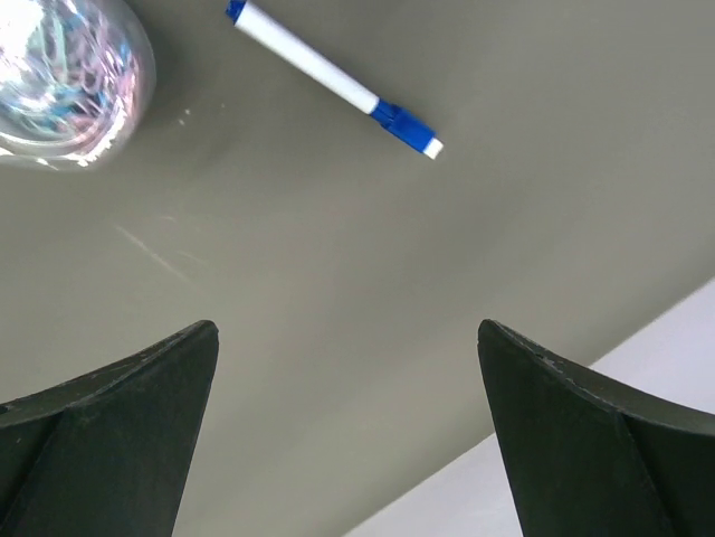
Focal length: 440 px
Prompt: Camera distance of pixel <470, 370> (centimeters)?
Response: about 33.2 centimeters

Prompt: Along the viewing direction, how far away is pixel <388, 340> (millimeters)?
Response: about 290 millimeters

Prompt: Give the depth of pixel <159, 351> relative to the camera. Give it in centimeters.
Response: about 11.2 centimeters

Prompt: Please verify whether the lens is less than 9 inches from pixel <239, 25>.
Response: yes

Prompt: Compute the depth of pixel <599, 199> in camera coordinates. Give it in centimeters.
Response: about 28.0 centimeters

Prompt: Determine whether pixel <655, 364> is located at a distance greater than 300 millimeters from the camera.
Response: yes

